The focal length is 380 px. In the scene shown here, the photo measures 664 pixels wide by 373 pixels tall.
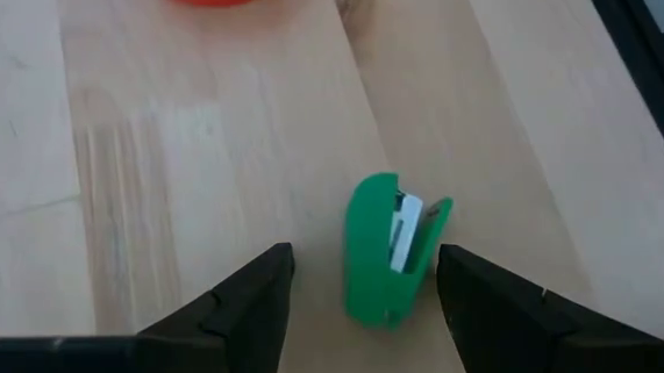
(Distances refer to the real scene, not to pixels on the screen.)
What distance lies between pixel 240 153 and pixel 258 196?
15mm

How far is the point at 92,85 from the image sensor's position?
0.399 ft

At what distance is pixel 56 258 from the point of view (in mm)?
107

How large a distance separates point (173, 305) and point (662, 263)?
0.142 meters

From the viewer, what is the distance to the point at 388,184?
10.2 cm

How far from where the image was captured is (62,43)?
12.5 cm

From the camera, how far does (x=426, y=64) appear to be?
0.127 metres

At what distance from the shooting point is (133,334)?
102 millimetres

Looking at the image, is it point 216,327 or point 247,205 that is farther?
point 247,205

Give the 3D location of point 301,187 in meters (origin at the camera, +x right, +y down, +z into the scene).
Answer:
(-0.009, 0.000, 0.115)

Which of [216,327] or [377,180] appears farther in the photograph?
[377,180]

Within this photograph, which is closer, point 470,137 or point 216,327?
point 216,327

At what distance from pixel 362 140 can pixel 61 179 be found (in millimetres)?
94

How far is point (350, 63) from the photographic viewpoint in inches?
4.96

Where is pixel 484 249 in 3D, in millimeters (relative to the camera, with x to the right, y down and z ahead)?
(44, 18, 110)

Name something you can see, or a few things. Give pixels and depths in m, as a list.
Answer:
- green staple remover (384, 250): 0.094 m

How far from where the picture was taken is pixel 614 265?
11.0 cm

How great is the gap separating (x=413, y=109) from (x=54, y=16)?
0.127 m
